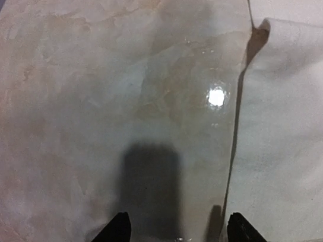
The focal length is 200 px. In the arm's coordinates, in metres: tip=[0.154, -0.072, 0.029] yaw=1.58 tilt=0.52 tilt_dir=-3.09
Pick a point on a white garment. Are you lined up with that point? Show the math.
White garment: at (298, 129)
Going straight down, the gripper lands at: (180, 207)
Gap right in the picture ≈ 0.078 m
Gap up in the picture ≈ 0.048 m
Picture right, in the arm's axes = (cos(yaw), sin(yaw)) = (cos(1.58), sin(1.58)) = (-0.009, 1.000)
Picture up, in the arm's axes = (-sin(yaw), cos(yaw)) = (-1.000, -0.009)
Move = gap right × picture right + gap up × picture up = 0.078 × (-0.009, 1.000) + 0.048 × (-1.000, -0.009) = (-0.049, 0.078) m
Goal = tip + move = (0.154, -0.072) + (-0.049, 0.078) = (0.105, 0.006) m
Distance to move = √((-0.049)² + 0.078²) = 0.092 m
Lined up (within 0.02 m)? 0.092 ≥ 0.02, so no
